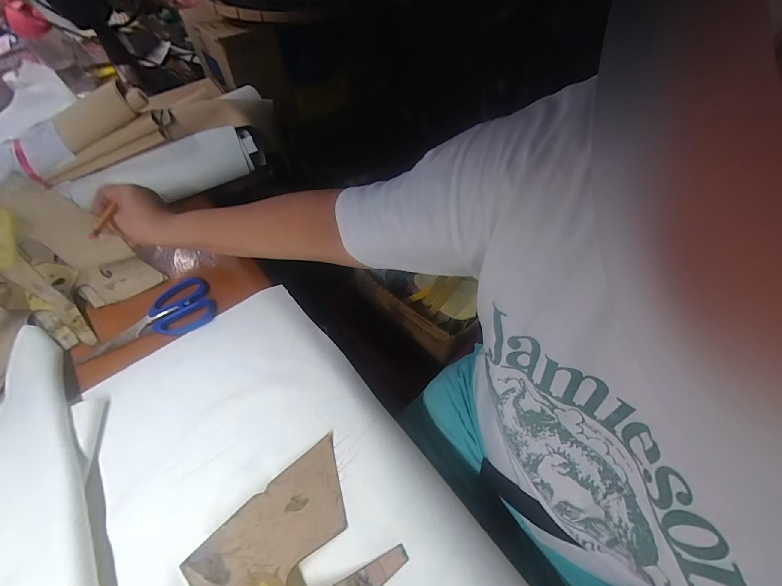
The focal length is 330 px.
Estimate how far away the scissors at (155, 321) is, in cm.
43.8
